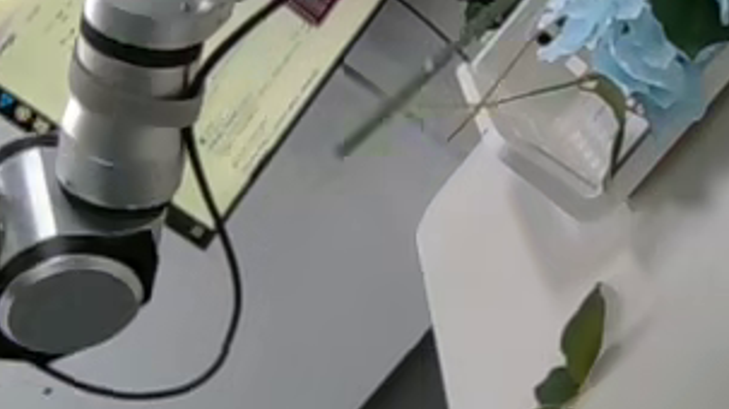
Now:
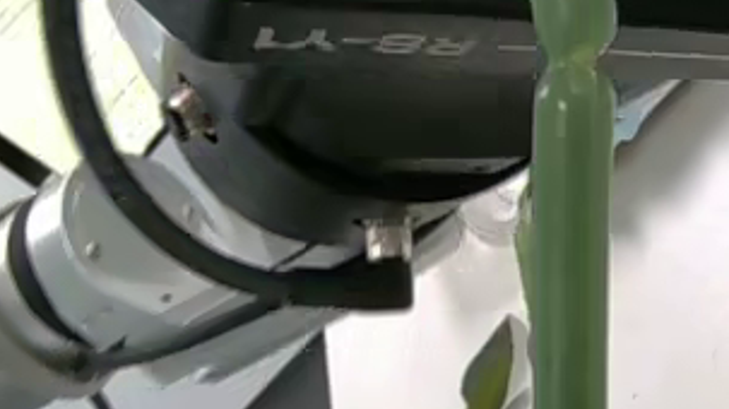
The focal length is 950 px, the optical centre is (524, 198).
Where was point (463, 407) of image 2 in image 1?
[562, 361]
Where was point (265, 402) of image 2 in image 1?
out of view
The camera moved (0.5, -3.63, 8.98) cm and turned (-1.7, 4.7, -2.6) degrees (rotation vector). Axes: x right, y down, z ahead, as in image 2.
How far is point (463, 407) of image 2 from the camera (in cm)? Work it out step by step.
Match in image 1: (562, 361)
Lens distortion: small
Corrected for the turn = (562, 361) rotated by (1.7, -4.7, 2.6) degrees = (477, 332)
Disparity in y = 332 - 407 = -75 px
Pixels from centre = 332 - 198 = 134 px
Depth = (focal length * move down - pixels from centre * move ahead) / disparity = (950 * (-3.63) - 134 * 8.98) / (-75) = (-3448.5 - 1203.32) / (-75) = -4651.82 / (-75) = 62.0 cm
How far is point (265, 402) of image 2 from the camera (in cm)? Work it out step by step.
Match in image 1: out of view, so can't triangulate
Depth by eye ≈ 280.3 cm
